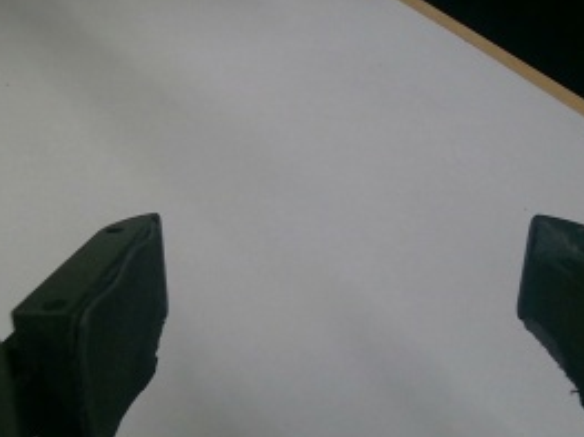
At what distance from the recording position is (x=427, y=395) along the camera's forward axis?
165mm

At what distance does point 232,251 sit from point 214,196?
0.100 feet

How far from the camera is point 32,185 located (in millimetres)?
185

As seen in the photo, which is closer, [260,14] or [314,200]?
[314,200]

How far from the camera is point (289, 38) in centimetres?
33.0

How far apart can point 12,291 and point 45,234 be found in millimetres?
25

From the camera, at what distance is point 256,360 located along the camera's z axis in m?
0.158

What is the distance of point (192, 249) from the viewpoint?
183mm

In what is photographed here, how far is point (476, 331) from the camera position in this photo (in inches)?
7.50

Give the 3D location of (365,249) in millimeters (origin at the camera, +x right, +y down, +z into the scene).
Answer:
(31, 13, 206)

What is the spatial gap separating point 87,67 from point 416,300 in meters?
0.197

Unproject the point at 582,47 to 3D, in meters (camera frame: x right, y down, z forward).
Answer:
(0.868, -0.510, 1.405)

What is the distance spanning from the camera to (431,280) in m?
0.204

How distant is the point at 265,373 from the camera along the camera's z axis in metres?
0.156

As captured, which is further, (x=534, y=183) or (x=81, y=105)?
(x=534, y=183)

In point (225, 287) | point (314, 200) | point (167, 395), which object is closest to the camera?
point (167, 395)

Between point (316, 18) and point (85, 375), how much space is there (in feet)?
1.153

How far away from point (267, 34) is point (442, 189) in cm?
16.4

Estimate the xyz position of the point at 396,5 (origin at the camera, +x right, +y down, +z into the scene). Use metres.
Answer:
(0.096, -0.195, 0.435)

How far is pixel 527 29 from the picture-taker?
4.798ft

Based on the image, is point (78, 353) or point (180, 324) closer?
point (78, 353)

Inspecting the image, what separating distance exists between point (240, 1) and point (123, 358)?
332 mm

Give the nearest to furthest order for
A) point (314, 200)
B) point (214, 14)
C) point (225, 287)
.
point (225, 287)
point (314, 200)
point (214, 14)
